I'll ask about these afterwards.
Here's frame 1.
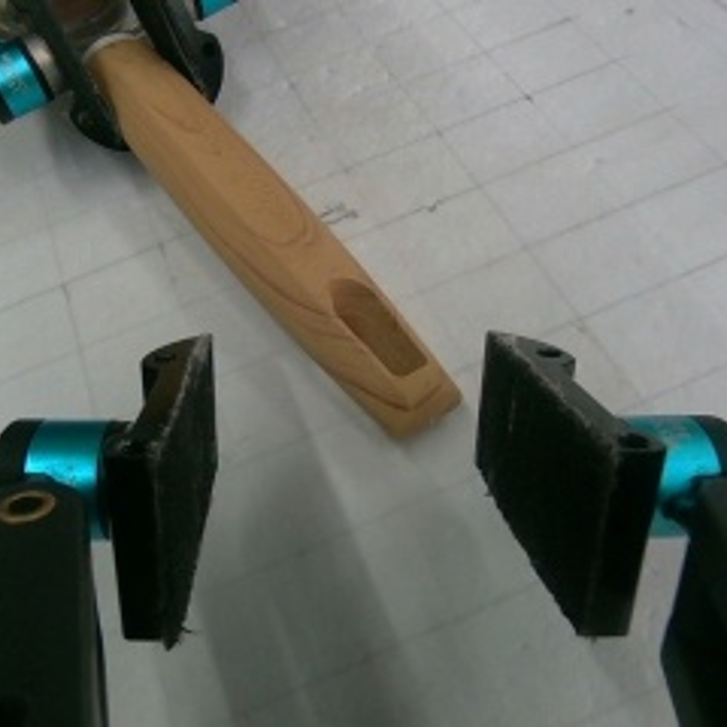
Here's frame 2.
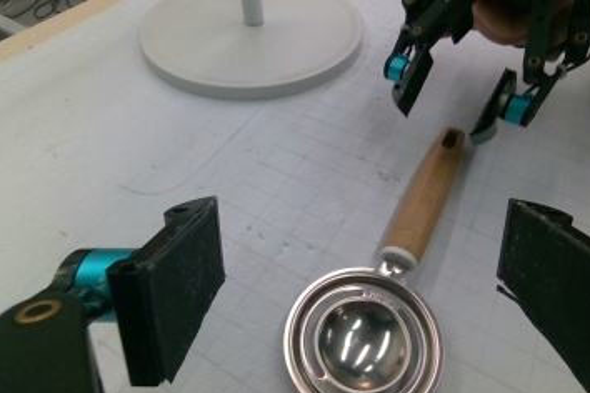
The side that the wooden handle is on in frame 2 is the right.
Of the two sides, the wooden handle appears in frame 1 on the left.
